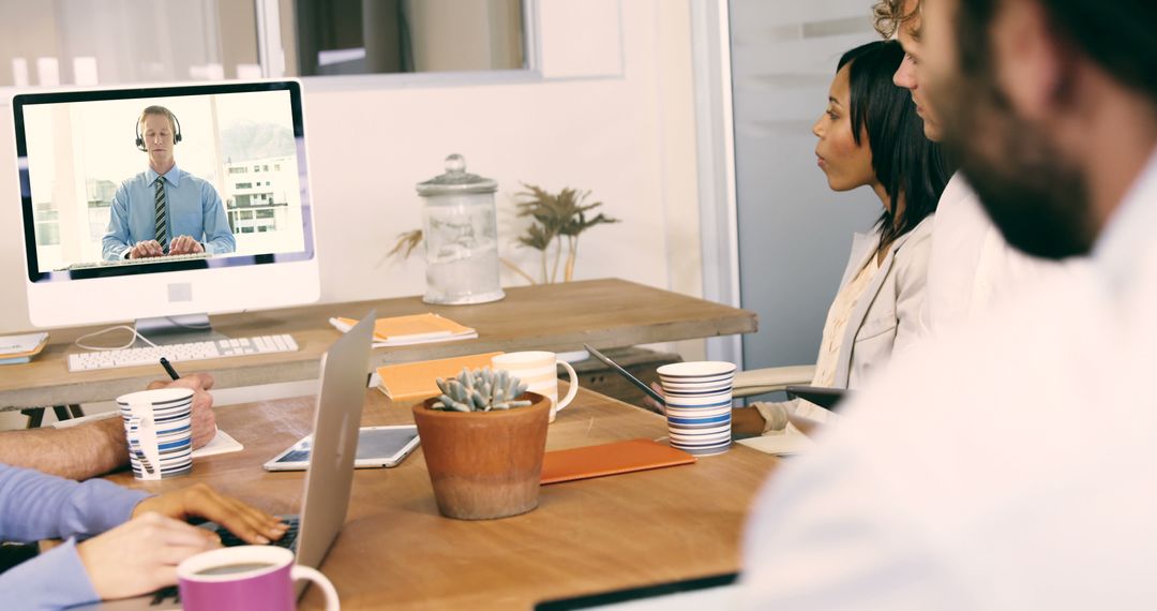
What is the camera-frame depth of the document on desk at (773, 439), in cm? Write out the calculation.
Edges: (737, 442), (808, 438)
Real size parallel to the image plane ≈ 13.3 cm
Size in the image = √((808 − 737)² + (442 − 438)²) = 71 px
Focal length ≈ 1270 px
Depth = focal length × real size / size in the image = 1270 × 13.3 / 71 = 237.9 cm
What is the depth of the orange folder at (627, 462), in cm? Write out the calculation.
Edges: (540, 476), (692, 454)
Real size parallel to the image plane ≈ 18.8 cm
Size in the image = √((692 − 540)² + (476 − 454)²) = 154 px
Depth = focal length × real size / size in the image = 1270 × 18.8 / 154 = 155.0 cm
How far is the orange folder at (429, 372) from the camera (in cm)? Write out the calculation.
Edges: (372, 380), (491, 365)
Real size parallel to the image plane ≈ 19.4 cm
Size in the image = √((491 − 372)² + (380 − 365)²) = 120 px
Depth = focal length × real size / size in the image = 1270 × 19.4 / 120 = 205.3 cm
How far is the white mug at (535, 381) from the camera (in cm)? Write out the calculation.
Edges: (492, 358), (555, 418)
Real size parallel to the image plane ≈ 12.1 cm
Size in the image = √((555 − 492)² + (418 − 358)²) = 87 px
Depth = focal length × real size / size in the image = 1270 × 12.1 / 87 = 176.6 cm
